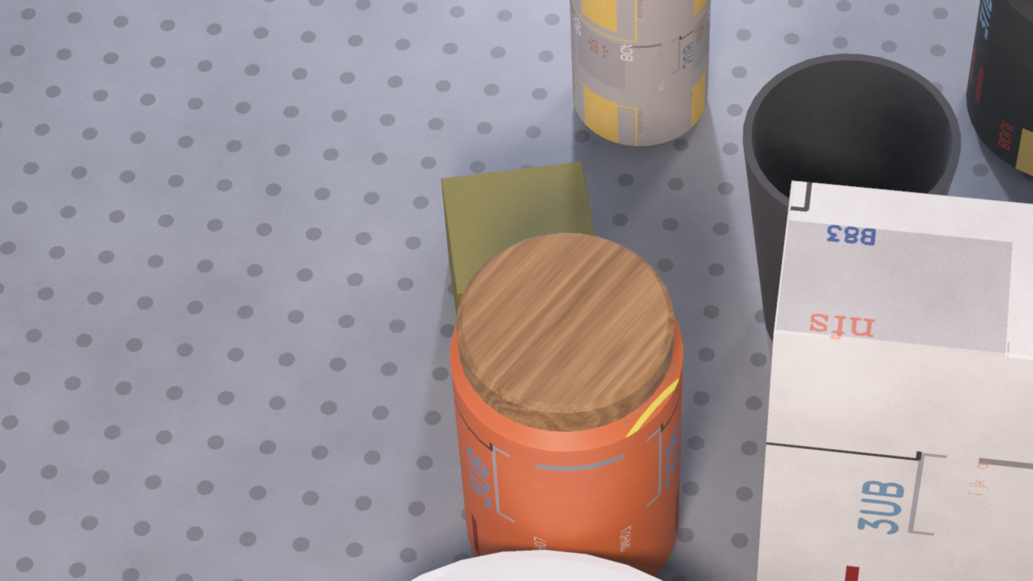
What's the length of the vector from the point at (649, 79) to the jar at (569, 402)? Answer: Approximately 21.8 cm.
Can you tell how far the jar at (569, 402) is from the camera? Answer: Approximately 89.6 cm.
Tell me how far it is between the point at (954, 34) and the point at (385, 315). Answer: Approximately 26.0 cm.
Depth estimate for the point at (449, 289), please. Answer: Approximately 108.2 cm.
